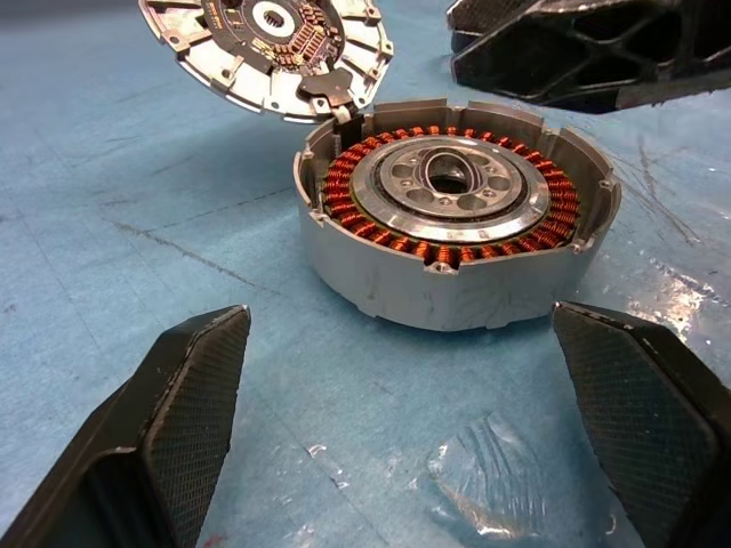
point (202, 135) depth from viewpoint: 215 millimetres
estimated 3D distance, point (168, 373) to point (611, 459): 77 millimetres
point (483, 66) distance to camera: 95 millimetres
